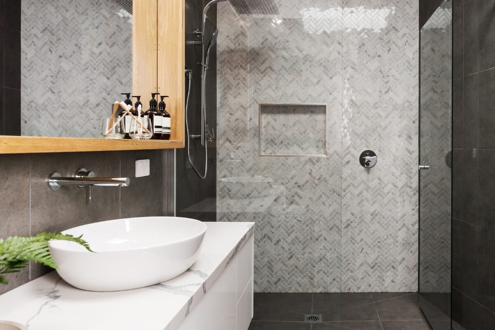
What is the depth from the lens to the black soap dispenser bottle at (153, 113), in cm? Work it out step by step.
Edge pixels: (151, 93), (157, 139)
Physical span across the view ≈ 22.3 cm
Span in the image = √((157 − 151)² + (139 − 93)²) = 46 px
Focal length ≈ 350 px
Distance from the camera = focal length × physical span / span in the image = 350 × 22.3 / 46 = 169.7 cm
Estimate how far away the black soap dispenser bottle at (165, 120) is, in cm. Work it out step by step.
Edge pixels: (163, 95), (167, 139)
Physical span across the view ≈ 21.8 cm
Span in the image = √((167 − 163)² + (139 − 95)²) = 44 px
Distance from the camera = focal length × physical span / span in the image = 350 × 21.8 / 44 = 173.4 cm
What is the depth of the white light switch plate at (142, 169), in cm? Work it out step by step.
Edge pixels: (142, 159), (142, 177)
Physical span across the view ≈ 8.9 cm
Span in the image = 177 − 159 = 18 px
Distance from the camera = focal length × physical span / span in the image = 350 × 8.9 / 18 = 173.1 cm
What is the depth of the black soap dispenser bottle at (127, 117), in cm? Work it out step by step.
Edge pixels: (126, 93), (126, 138)
Physical span across the view ≈ 18.8 cm
Span in the image = 138 − 93 = 45 px
Distance from the camera = focal length × physical span / span in the image = 350 × 18.8 / 45 = 146.2 cm
